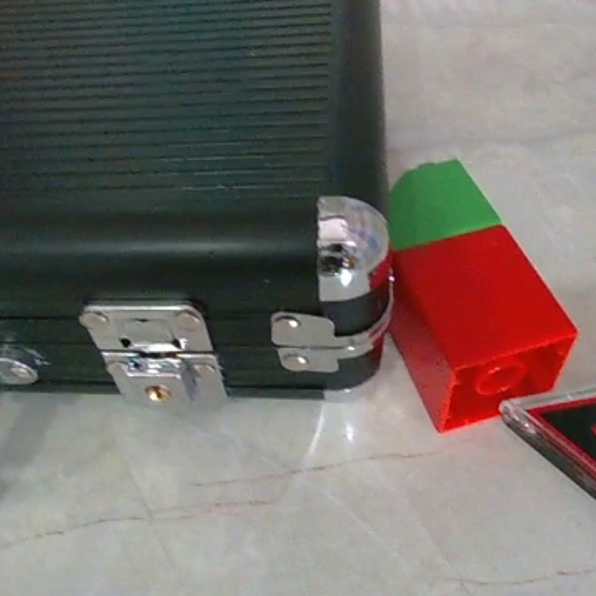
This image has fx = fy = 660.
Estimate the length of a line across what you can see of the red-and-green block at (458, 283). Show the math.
True size ≈ 7.0 cm
Edge pixels: (404, 173), (515, 397)
Size in pixels = √((515 - 404)² + (397 - 173)²) = 250 px
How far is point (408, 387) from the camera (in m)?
0.181
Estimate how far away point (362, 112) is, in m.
0.152
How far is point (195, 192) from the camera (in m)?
0.138
